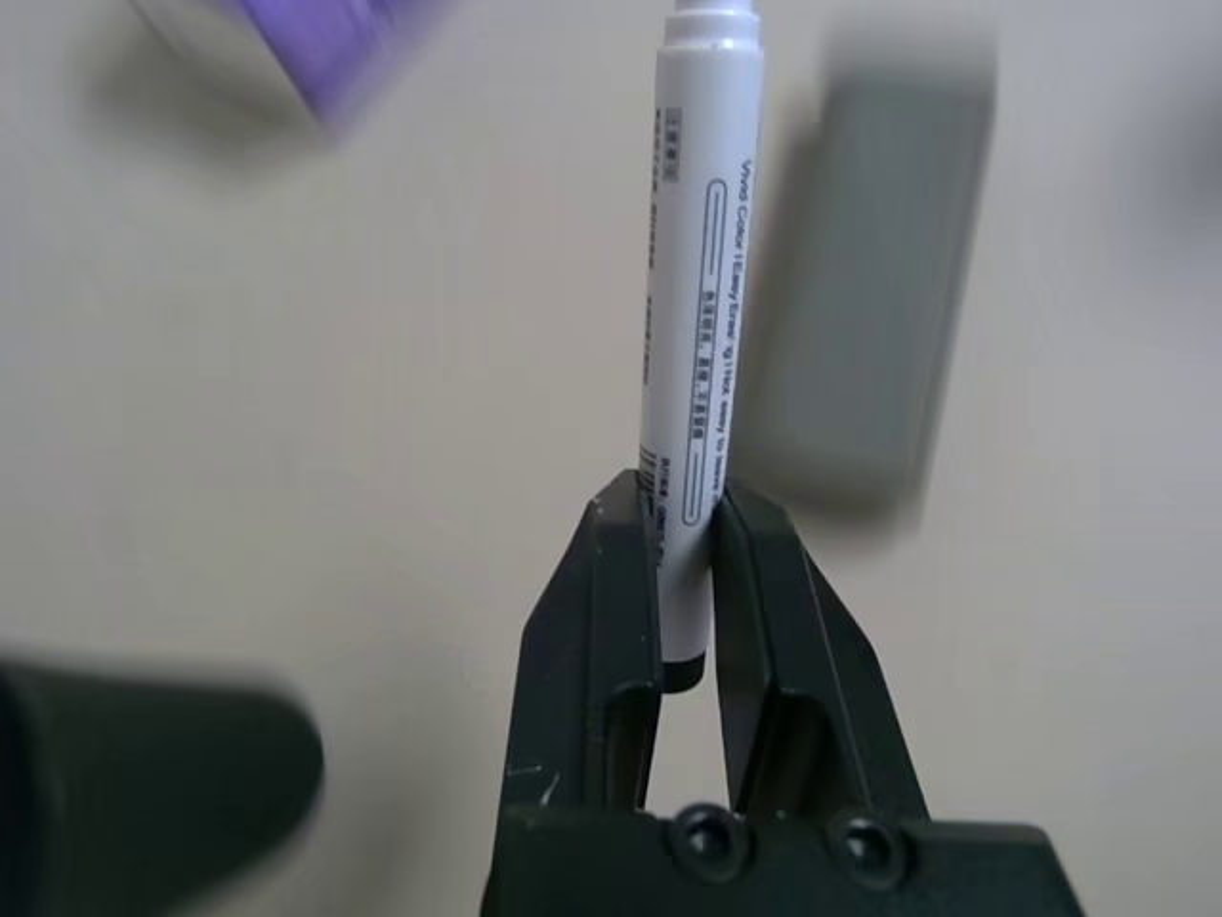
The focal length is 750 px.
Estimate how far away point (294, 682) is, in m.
0.267
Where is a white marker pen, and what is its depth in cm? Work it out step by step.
Pixel: (699, 306)
Opposite edges: (646, 339), (737, 343)
Size in the image = √((737 − 646)² + (343 − 339)²) = 91 px
True size ≈ 1.3 cm
Depth = focal length × true size / size in the image = 750 × 1.3 / 91 = 10.7 cm
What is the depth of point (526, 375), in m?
0.287
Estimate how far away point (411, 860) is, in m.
0.246
